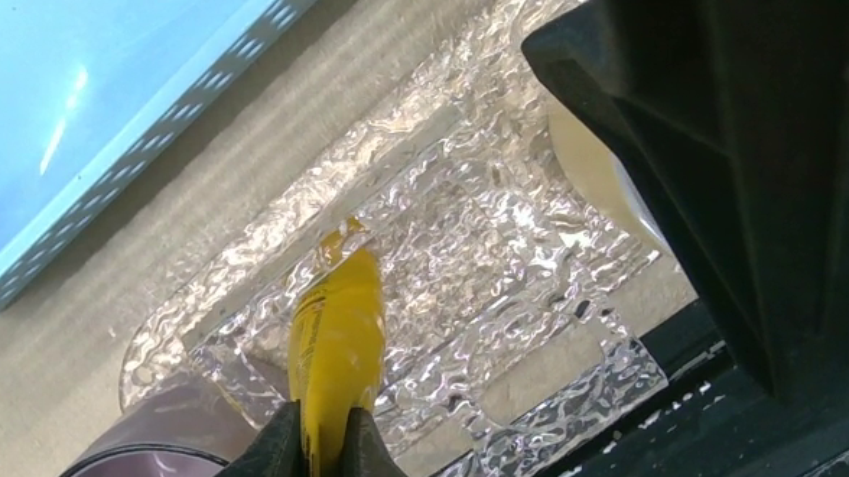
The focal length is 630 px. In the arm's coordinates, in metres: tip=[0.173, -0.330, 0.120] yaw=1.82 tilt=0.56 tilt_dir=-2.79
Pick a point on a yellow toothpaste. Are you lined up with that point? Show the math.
Yellow toothpaste: at (334, 369)
Where the gripper would land: (360, 290)
Error right in the picture ≈ 0.002 m
Error up in the picture ≈ 0.014 m, ignoring height (the point only appears below the landing spot because of the viewpoint)
Picture right, in the arm's axes = (cos(yaw), sin(yaw)) = (cos(1.82), sin(1.82)) = (-0.247, 0.969)
Picture up, in the arm's axes = (-sin(yaw), cos(yaw)) = (-0.969, -0.247)
Move = error right × picture right + error up × picture up = 0.002 × (-0.247, 0.969) + 0.014 × (-0.969, -0.247) = (-0.014, -0.002) m
Goal = tip + move = (0.173, -0.330) + (-0.014, -0.002) = (0.159, -0.332) m
Length of the move = √((-0.014)² + (-0.002)²) = 0.014 m
Lined up (within 0.02 m)? 0.014 < 0.02, so yes
